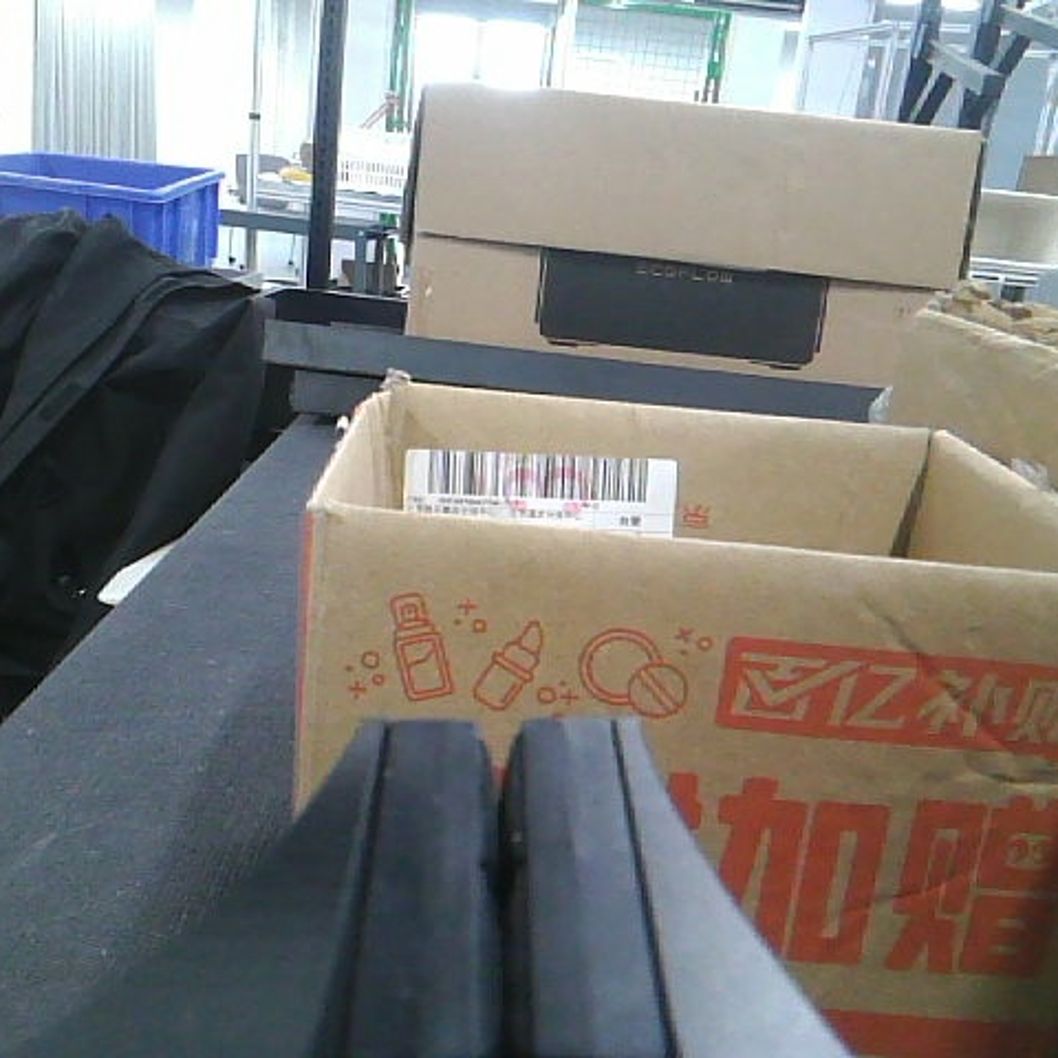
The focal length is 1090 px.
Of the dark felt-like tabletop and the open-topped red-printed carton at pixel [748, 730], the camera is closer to the open-topped red-printed carton.
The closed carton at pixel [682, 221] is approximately 21 cm in width.
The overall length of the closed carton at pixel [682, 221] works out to 46 cm.
